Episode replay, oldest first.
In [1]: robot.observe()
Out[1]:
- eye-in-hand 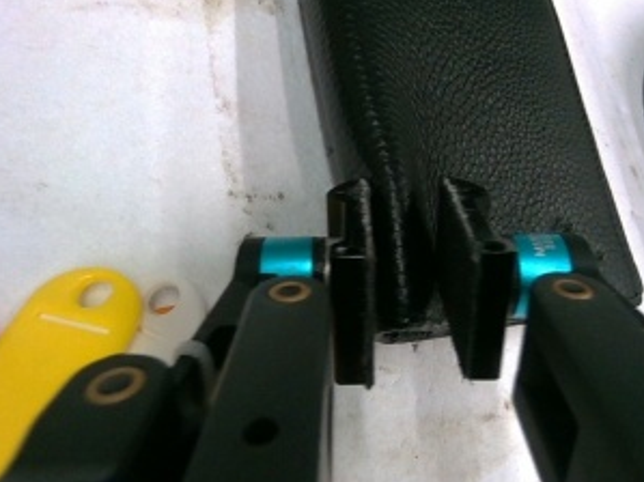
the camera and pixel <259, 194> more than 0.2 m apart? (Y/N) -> N
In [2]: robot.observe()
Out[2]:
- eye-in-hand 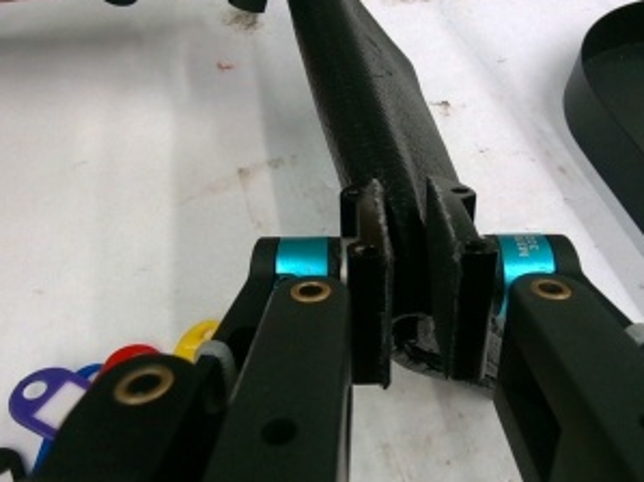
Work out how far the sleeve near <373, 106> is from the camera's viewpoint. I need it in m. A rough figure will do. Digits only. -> 0.13
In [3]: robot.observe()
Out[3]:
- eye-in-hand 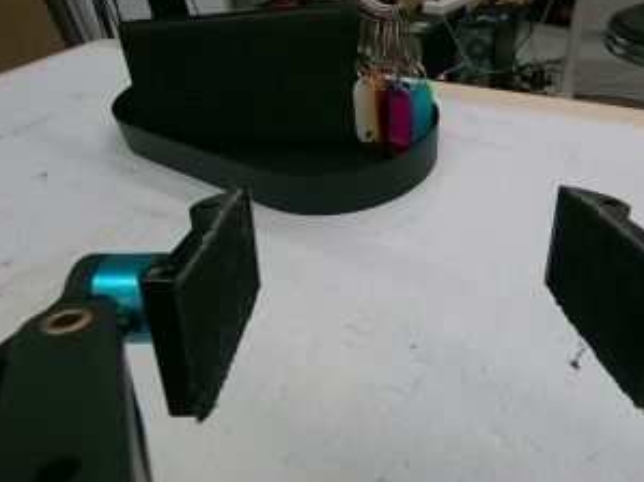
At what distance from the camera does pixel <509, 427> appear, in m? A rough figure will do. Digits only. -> 0.18
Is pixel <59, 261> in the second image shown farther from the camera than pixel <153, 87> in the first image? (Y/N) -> Y
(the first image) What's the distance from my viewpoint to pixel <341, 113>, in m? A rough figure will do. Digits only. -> 0.11
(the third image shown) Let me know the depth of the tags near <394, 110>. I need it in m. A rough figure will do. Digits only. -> 0.32
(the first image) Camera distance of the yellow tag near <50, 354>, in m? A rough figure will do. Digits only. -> 0.09
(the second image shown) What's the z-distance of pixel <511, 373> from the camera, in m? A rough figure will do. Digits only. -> 0.07
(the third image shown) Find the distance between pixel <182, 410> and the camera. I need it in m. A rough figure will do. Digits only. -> 0.08
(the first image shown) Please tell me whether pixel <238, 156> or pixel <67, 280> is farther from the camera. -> pixel <238, 156>
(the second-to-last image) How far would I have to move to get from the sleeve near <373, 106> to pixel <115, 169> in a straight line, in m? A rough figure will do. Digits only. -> 0.17
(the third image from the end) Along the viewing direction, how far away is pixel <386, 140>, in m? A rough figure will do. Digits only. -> 0.10
